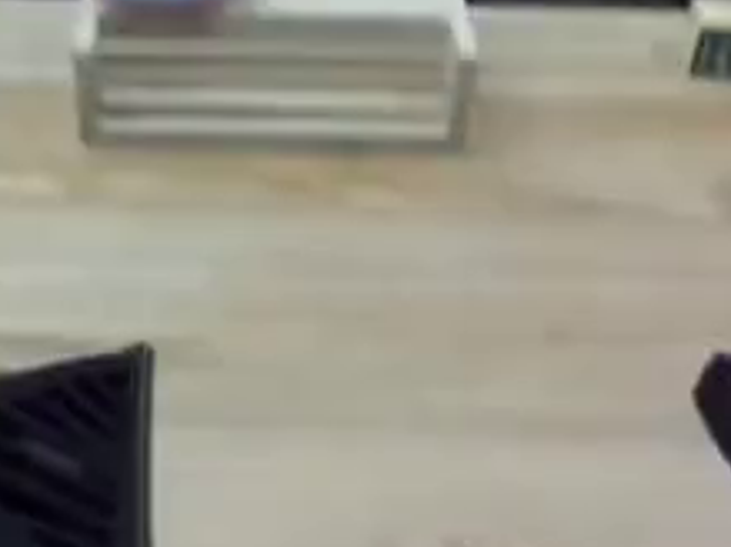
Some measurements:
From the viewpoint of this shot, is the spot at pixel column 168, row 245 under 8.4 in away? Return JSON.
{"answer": false}
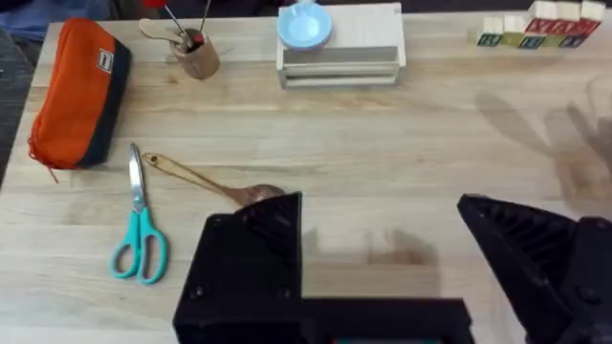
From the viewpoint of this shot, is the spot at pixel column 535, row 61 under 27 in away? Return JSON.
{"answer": true}
